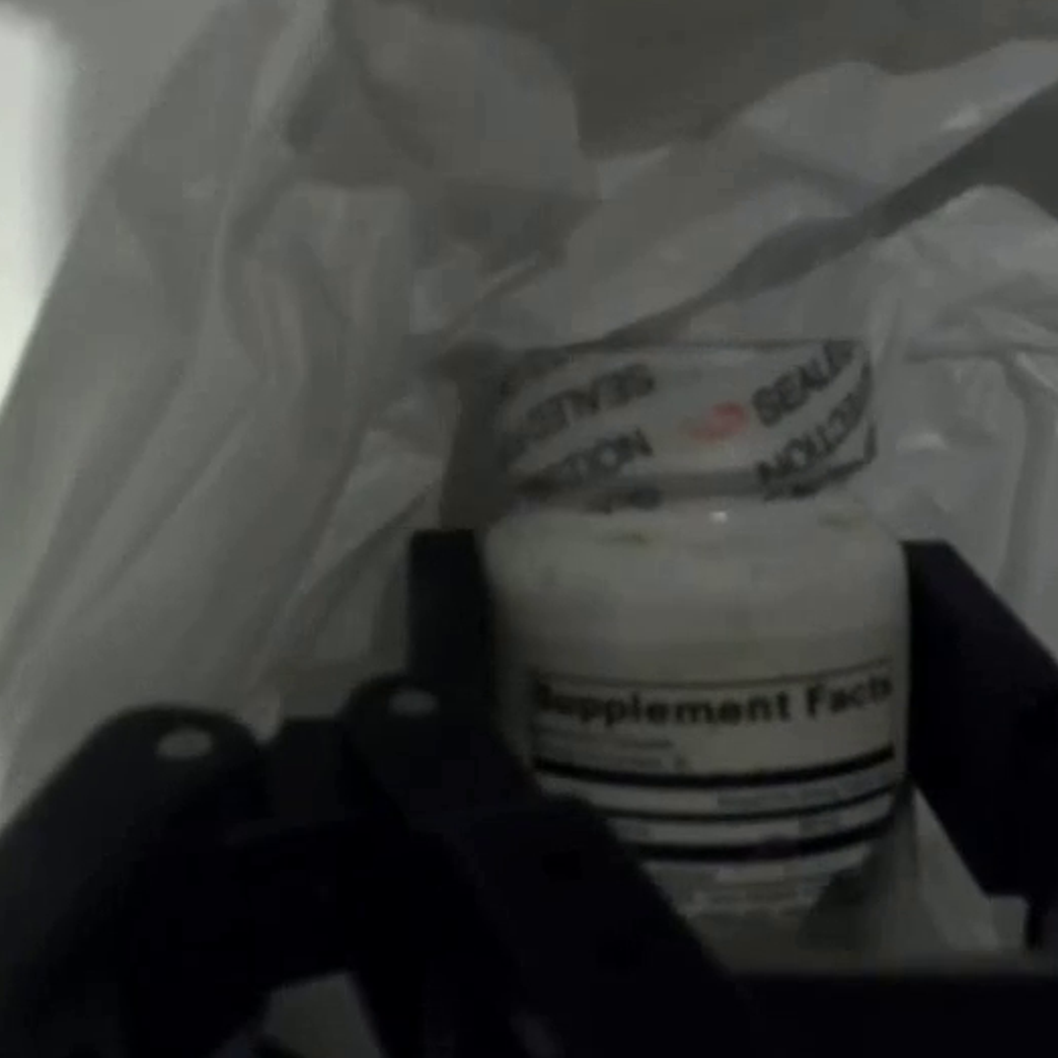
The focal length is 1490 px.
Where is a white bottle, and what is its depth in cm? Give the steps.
Pixel: (702, 621)
Edge pixels: (692, 506), (707, 919)
Size in pixels = √((707 - 692)² + (919 - 506)²) = 413 px
Real size ≈ 3.9 cm
Distance from the camera = focal length × real size / size in pixels = 1490 × 3.9 / 413 = 14.1 cm
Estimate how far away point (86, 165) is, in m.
0.175
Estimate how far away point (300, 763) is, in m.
0.125
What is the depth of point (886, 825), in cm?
14.4
